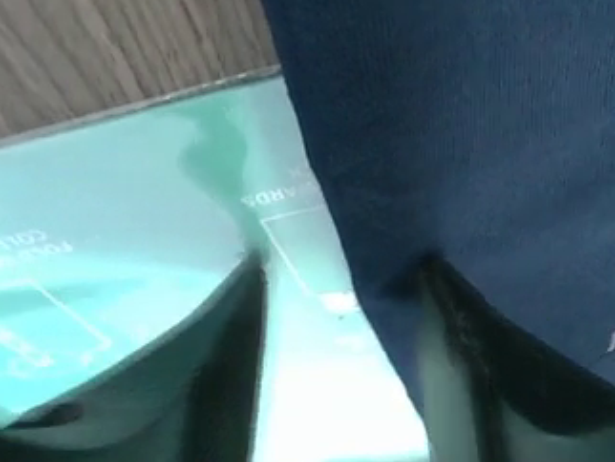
Question: Check whether the spot at pixel x=394, y=384 lies at a greater depth than the spot at pixel x=470, y=231.
Answer: yes

Question: distance from camera to the spot at pixel x=392, y=117? In centimetres, please.
Answer: 11.6 centimeters

Question: Distance from camera: which is greater, the spot at pixel x=106, y=224 or the spot at pixel x=235, y=336?
Answer: the spot at pixel x=106, y=224

Question: So how far away from us is the spot at pixel x=394, y=399 in this picture? In centimetres, please.
Answer: 22.3 centimeters

Question: What is the Euclidean distance between the spot at pixel x=291, y=84 and the spot at pixel x=235, y=336? In centimetres, please.
Answer: 3.6 centimeters

Question: what depth is the spot at pixel x=291, y=84 at
In centimetres, please.
Answer: 10.7 centimeters

